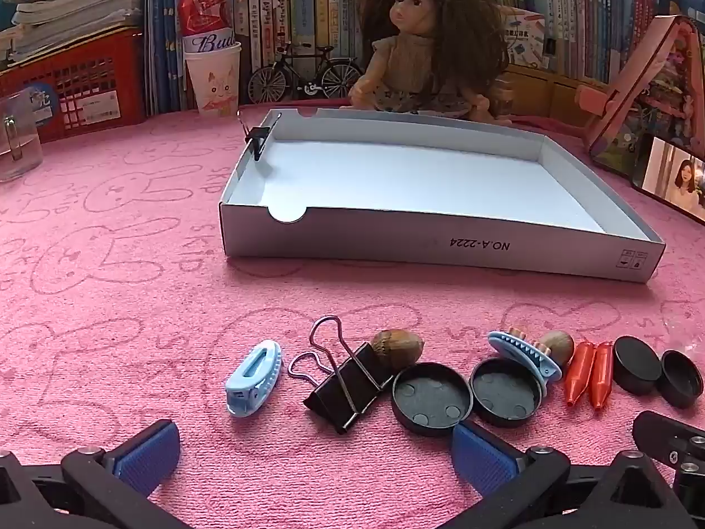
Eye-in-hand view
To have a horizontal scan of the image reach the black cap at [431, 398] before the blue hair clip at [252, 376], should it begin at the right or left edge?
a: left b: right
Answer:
b
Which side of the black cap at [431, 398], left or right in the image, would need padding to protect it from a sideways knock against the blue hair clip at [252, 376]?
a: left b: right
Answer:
a
